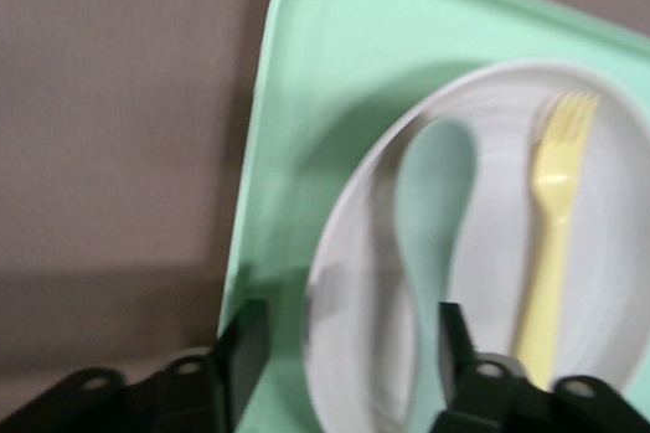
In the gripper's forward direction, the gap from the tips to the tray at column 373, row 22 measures 3 cm.
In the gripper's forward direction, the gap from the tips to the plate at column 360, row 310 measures 3 cm.
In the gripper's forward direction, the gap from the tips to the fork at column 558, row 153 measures 7 cm.
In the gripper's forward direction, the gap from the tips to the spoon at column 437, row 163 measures 2 cm.
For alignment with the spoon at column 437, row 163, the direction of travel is right.
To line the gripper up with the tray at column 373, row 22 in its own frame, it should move 1 cm to the right and 11 cm up.
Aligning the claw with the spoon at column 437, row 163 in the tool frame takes 3 cm to the right and 6 cm up.
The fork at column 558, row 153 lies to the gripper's right.
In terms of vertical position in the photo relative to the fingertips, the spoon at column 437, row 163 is further up.
